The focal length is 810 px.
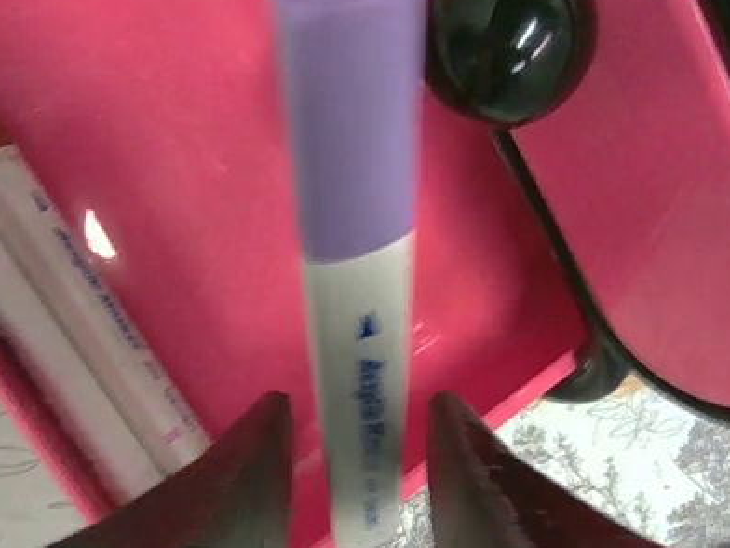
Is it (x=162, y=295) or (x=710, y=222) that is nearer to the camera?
(x=710, y=222)

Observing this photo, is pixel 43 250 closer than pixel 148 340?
Yes

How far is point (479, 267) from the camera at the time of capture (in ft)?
0.738

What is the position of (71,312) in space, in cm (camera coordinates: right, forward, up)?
(-6.3, 17.3, -0.8)

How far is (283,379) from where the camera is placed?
205 millimetres

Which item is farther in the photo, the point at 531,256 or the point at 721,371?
the point at 531,256

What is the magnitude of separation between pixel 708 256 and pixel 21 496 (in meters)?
0.200

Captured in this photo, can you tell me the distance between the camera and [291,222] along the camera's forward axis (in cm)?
20.5

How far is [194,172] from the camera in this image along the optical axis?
0.194 m

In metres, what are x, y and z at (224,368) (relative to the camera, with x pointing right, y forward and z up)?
(-0.035, 0.198, -0.023)

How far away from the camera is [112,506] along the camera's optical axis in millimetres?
185

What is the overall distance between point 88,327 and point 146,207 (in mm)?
32

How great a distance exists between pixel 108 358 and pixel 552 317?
0.114 meters

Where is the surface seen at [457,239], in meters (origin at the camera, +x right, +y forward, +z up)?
(0.025, 0.222, 0.009)

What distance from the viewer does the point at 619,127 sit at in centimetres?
14.1

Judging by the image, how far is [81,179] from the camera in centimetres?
18.4

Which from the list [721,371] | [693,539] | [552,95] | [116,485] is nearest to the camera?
[552,95]

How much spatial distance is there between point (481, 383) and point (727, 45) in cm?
11.1

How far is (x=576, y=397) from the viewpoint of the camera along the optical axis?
207 millimetres

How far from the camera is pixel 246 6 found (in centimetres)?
19.7

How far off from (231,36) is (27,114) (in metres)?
0.051

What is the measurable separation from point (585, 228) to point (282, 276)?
77mm

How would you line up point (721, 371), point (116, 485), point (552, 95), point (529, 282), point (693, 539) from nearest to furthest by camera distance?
point (552, 95)
point (721, 371)
point (116, 485)
point (529, 282)
point (693, 539)
